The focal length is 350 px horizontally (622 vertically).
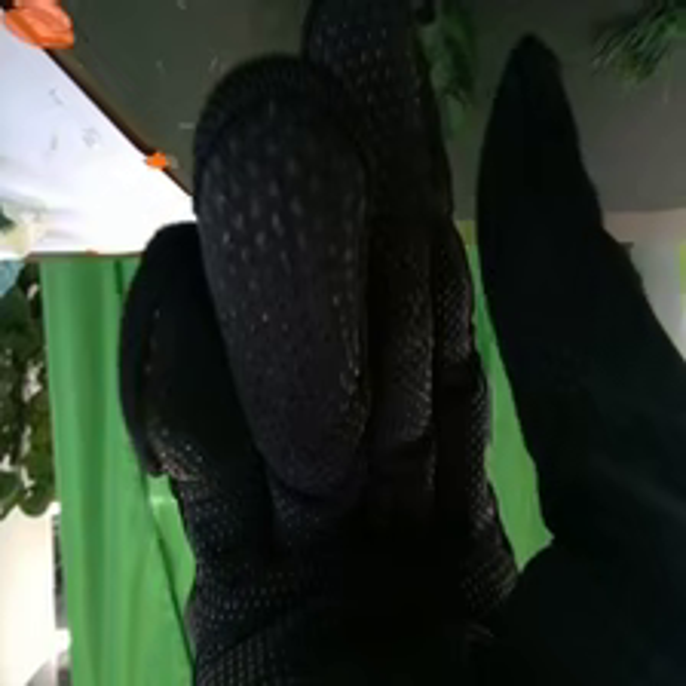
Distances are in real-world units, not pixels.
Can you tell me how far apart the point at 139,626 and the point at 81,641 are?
192 mm

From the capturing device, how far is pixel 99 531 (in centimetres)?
124.4

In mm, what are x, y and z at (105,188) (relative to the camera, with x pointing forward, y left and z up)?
(225, 158, 56)

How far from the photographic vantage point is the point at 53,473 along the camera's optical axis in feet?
8.129

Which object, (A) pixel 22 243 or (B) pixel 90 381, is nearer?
(A) pixel 22 243

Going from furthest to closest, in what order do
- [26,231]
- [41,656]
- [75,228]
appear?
1. [41,656]
2. [75,228]
3. [26,231]

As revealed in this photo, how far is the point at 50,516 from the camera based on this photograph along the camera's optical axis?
3.044 m

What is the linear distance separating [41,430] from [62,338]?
1.774 m

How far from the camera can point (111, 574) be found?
1.256m

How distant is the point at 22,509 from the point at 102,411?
192.6 centimetres

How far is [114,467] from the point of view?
1.251 m

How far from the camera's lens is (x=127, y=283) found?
4.155 feet

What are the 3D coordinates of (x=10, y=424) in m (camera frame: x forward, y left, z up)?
(2.406, 2.351, -0.328)

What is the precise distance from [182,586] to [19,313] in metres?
1.931

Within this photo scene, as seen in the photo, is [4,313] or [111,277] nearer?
[111,277]

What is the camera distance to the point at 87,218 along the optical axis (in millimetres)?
276

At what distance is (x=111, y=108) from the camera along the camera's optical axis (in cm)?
14.9

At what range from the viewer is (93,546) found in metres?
1.240

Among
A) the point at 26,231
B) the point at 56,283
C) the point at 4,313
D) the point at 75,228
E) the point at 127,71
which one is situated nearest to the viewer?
the point at 127,71

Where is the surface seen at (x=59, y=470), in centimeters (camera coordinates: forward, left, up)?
(120.9, 101.1, -25.6)

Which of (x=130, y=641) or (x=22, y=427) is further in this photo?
(x=22, y=427)

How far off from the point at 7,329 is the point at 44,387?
0.314 m

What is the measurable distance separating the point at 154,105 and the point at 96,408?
1.375 metres
